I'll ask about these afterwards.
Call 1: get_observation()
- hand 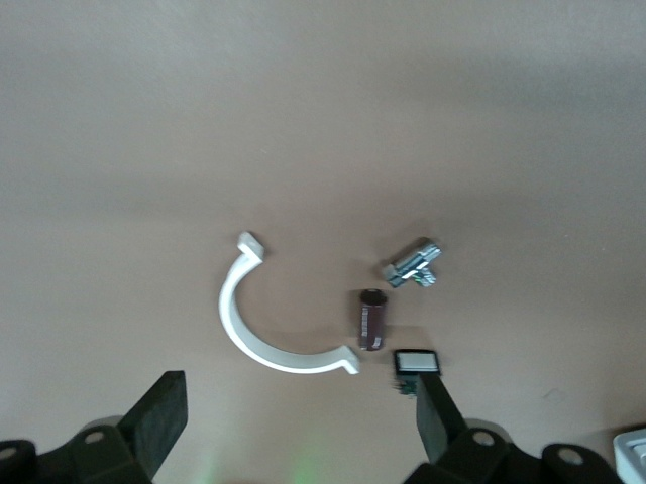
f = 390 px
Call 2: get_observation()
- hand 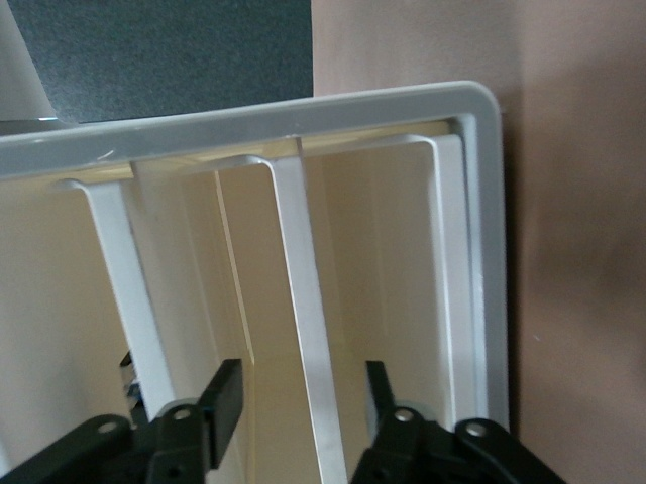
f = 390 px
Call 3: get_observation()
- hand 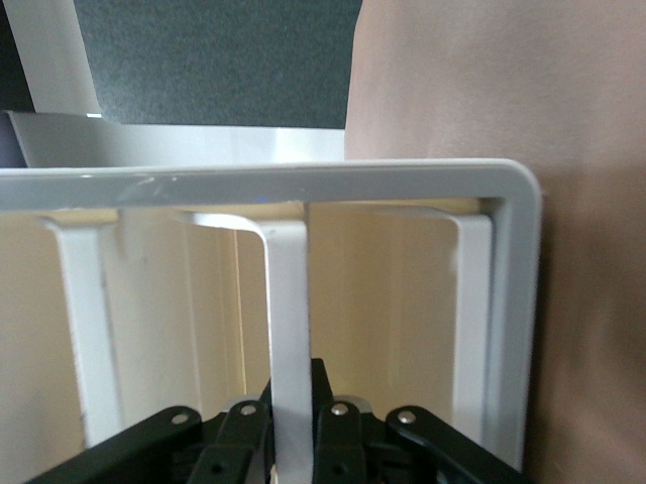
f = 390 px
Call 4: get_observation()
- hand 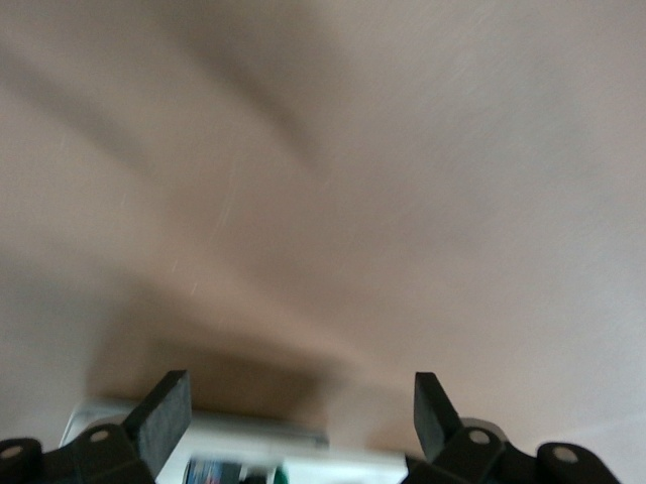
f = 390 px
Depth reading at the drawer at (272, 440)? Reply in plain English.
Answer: 45.4 cm.
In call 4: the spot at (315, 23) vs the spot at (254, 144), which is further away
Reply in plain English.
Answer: The spot at (254, 144), I'd say.
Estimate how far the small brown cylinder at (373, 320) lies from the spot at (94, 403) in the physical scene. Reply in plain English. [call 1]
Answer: About 39.6 cm.
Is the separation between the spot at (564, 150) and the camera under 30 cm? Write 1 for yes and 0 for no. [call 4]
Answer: 1
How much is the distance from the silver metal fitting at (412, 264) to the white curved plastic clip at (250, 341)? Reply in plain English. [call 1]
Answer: Somewhere around 19.9 cm.
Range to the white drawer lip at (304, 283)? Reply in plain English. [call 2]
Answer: That's 15.5 cm.
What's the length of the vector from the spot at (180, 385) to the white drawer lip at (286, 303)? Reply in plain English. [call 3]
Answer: Around 11.4 cm.
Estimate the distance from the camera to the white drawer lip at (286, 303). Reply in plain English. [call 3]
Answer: Roughly 12.2 cm.
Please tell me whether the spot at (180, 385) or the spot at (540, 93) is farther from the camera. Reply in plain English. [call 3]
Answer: The more distant is the spot at (180, 385).
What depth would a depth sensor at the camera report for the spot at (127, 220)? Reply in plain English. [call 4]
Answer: The camera is 24.0 cm from the spot at (127, 220).
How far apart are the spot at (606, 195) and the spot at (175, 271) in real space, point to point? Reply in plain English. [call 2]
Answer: The distance is about 17.6 cm.
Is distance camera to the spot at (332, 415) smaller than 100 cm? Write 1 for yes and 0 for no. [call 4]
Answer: 1
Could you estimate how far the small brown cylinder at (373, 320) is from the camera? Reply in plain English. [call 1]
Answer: Maybe 40.2 cm.
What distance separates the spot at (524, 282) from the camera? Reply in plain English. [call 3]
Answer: It's roughly 13.7 cm from the lens.
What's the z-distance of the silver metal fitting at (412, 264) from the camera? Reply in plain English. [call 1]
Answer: I'd estimate 38.0 cm.
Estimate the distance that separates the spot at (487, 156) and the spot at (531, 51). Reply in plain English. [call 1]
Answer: Estimated: 8.6 cm.
